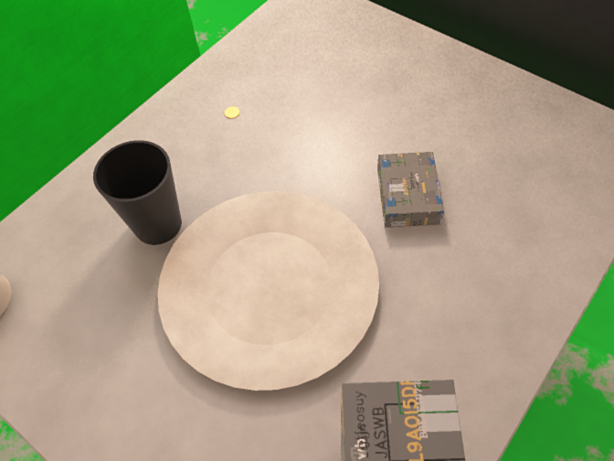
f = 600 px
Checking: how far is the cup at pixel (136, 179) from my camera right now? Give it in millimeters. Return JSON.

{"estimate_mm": 668}

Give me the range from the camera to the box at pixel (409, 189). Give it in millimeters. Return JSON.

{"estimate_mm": 673}

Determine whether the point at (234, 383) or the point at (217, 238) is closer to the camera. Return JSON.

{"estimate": "point at (234, 383)"}

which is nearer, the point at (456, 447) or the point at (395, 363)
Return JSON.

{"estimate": "point at (456, 447)"}

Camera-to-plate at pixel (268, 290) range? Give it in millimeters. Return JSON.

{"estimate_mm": 641}

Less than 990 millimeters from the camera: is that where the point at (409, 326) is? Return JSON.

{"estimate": true}

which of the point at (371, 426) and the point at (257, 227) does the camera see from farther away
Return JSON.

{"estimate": "point at (257, 227)"}

